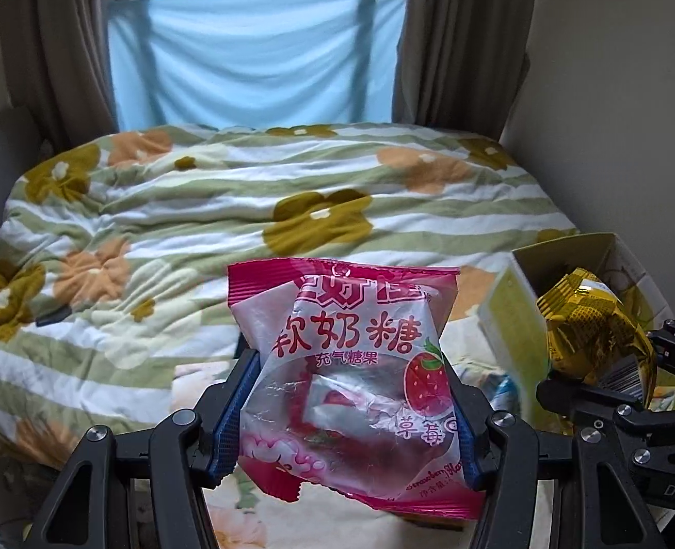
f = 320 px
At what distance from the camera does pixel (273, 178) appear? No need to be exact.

around 94 centimetres

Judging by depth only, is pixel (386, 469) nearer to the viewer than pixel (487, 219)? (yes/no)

yes

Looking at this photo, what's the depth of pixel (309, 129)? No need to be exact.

around 120 centimetres

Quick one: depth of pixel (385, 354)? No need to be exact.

around 11 centimetres

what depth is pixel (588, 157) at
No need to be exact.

around 83 centimetres

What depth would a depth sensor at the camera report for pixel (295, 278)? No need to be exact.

around 14 centimetres

